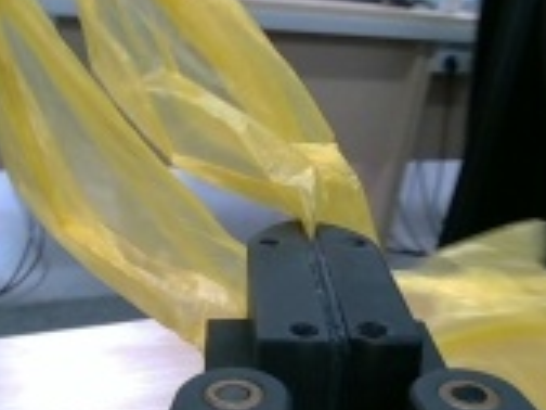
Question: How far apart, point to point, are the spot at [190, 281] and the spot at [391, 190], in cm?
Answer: 189.8 cm

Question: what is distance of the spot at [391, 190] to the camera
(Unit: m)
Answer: 2.016 m

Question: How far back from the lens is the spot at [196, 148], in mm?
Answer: 148 mm

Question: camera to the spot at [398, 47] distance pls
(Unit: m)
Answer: 1.859 m

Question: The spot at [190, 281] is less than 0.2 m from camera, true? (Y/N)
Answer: Y

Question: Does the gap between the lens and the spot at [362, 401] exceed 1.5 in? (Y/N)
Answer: Y

